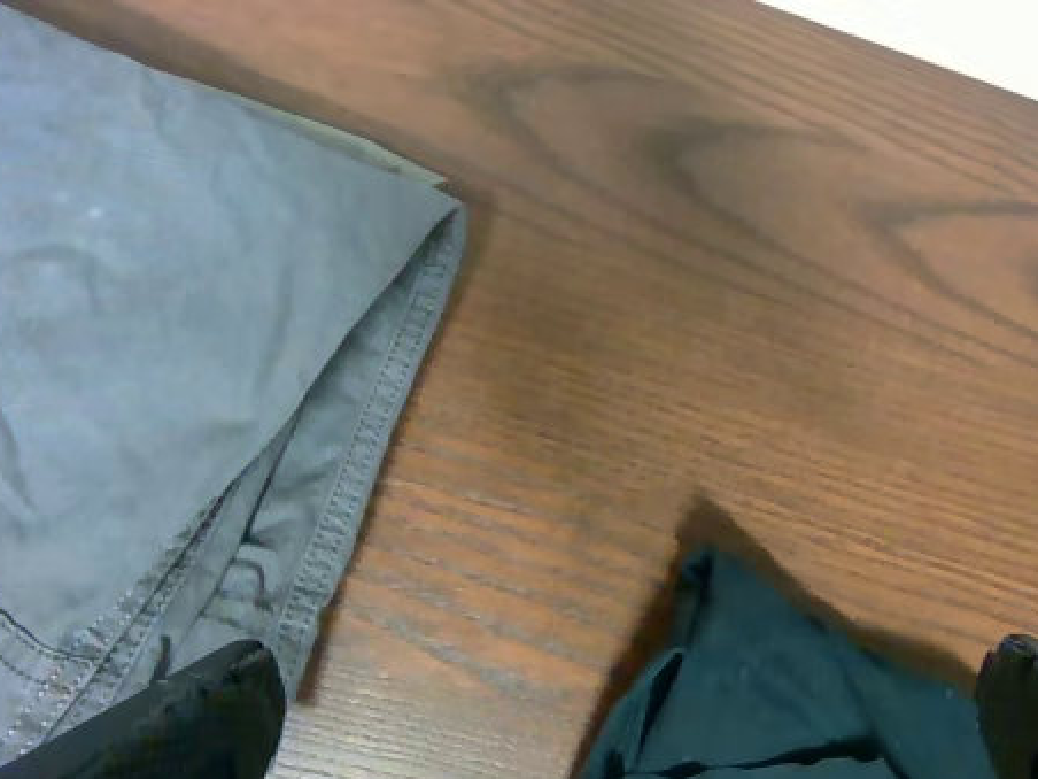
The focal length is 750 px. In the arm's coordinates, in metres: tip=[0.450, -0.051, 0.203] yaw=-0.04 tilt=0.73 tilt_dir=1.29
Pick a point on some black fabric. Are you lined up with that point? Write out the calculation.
Black fabric: pixel (772, 727)
Spot straight below the gripper: (516, 625)
Gap right in the image ≈ 0.104 m
Gap up in the image ≈ -0.039 m
Image right, in the arm's axes = (cos(yaw), sin(yaw)) = (cos(-0.04), sin(-0.04)) = (0.999, -0.040)
Image up, in the arm's axes = (-sin(yaw), cos(yaw)) = (0.040, 0.999)
Move = gap right × image right + gap up × image up = 0.104 × (0.999, -0.040) + (-0.039) × (0.040, 0.999) = (0.102, -0.043) m
New position = tip + move = (0.450, -0.051) + (0.102, -0.043) = (0.552, -0.094) m
Distance to move = √(0.102² + (-0.043)²) = 0.111 m
Lined up (within 0.02 m)? 0.111 ≥ 0.02, so no
